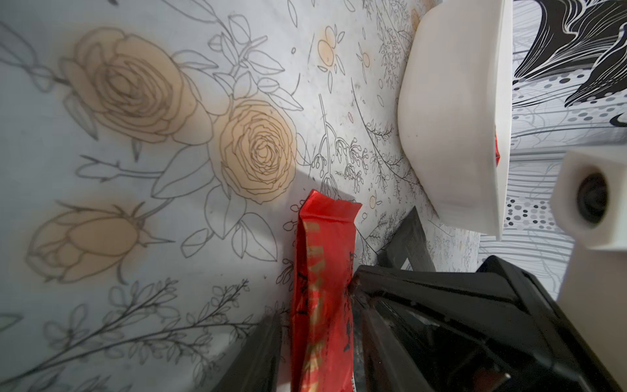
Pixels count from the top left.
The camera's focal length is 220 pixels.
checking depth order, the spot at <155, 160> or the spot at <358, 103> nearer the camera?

spot at <155, 160>

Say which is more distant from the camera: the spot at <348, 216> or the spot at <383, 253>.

spot at <383, 253>

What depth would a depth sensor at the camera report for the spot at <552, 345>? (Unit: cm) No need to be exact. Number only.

9

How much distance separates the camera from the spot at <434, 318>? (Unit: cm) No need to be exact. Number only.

10

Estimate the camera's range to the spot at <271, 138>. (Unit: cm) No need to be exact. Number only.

9

